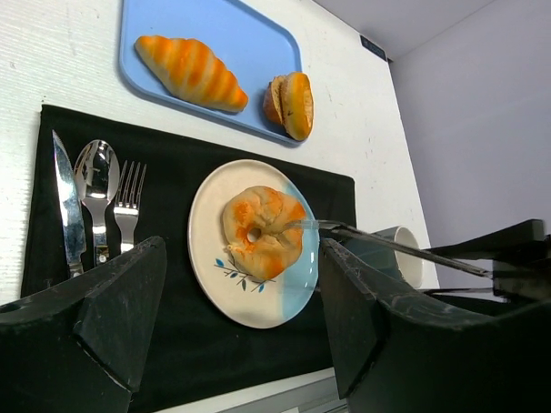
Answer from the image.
The croissant at pixel x=184, y=65 lies to the gripper's left.
Only counting the approach direction, the plate at pixel x=256, y=304 is forward of the fingertip plane by ten centimetres.
Projected onto the approach axis, the distance from the fingertips to the croissant at pixel x=184, y=65 comes to thirty centimetres.
